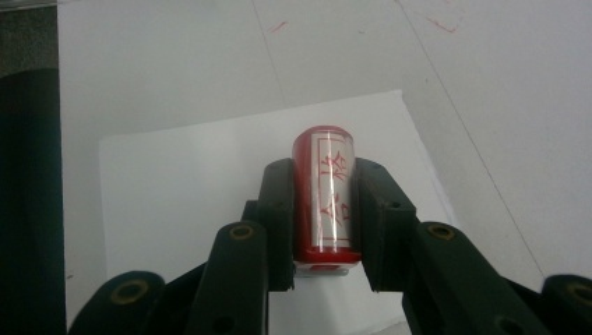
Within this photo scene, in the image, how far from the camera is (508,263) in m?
0.140

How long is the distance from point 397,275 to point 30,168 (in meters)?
0.178

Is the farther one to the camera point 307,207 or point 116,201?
point 116,201

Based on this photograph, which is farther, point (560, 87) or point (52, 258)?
point (560, 87)

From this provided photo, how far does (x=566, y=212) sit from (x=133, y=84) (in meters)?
0.229

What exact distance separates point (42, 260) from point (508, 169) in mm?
227

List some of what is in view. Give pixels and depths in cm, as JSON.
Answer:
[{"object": "paper", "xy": [182, 182], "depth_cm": 13.7}, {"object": "red stamp", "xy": [326, 191], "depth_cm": 8.8}]

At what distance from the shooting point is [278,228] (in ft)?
0.244

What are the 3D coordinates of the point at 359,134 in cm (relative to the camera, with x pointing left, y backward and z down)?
(-3.2, -15.3, -1.6)

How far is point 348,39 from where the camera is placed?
7.05 inches

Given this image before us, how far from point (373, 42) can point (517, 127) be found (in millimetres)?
94

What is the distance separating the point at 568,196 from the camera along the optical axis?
0.156 meters

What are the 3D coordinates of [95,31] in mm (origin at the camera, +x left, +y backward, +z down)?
(108, -163, -73)

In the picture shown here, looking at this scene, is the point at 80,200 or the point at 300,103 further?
the point at 300,103

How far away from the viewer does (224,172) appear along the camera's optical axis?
5.53 inches

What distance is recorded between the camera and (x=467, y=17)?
0.195 m

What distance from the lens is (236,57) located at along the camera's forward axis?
16.6 centimetres

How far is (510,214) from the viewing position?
14.9 centimetres
